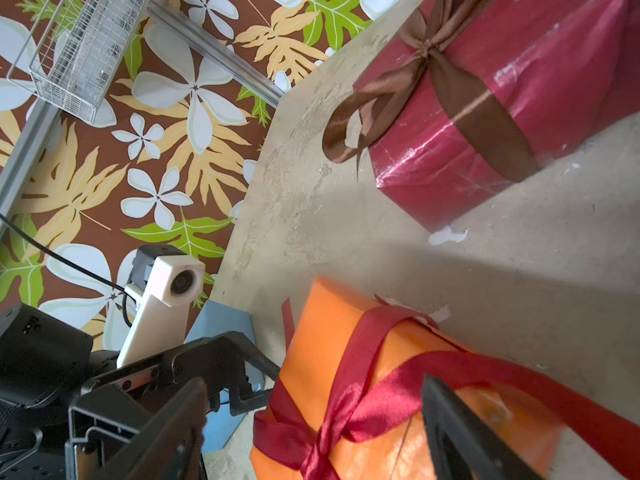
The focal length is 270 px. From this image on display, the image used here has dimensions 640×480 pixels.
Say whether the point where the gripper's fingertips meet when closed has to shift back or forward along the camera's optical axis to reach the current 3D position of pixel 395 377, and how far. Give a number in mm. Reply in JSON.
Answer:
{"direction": "forward", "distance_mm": 25}

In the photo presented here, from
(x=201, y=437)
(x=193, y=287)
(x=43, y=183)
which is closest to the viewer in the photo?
(x=201, y=437)

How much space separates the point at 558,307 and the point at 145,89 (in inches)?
30.87

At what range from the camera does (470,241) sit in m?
0.202

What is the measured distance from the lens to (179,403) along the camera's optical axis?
78mm

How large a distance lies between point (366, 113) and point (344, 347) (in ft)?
0.551

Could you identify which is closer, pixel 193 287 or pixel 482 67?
pixel 482 67

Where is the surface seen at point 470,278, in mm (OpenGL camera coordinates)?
(106, -26, -194)

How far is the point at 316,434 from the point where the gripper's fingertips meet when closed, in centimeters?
6.7

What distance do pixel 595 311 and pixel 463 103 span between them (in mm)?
121

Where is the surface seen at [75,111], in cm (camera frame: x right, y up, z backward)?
(-46.2, 22.6, -49.2)

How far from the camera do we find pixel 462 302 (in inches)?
7.57

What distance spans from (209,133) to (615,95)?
729mm

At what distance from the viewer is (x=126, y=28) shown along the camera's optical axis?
45.1cm

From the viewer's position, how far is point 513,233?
0.181m

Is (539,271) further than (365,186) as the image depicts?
No

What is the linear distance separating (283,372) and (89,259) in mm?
608

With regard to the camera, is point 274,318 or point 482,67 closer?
point 482,67

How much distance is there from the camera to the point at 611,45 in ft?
0.392

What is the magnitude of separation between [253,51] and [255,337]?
622 millimetres

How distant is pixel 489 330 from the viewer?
0.174 metres

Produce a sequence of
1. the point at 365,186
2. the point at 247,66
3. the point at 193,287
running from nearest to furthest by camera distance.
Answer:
the point at 193,287 < the point at 365,186 < the point at 247,66

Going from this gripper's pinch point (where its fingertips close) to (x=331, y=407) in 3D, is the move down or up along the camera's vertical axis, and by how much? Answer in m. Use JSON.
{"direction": "down", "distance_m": 0.030}

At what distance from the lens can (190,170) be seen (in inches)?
26.43

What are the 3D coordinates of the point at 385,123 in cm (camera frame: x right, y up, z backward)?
(4.7, 7.7, -19.3)

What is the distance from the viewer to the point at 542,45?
0.125 metres

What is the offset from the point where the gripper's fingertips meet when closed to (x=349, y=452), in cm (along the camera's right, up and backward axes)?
(1.6, -4.4, -3.3)
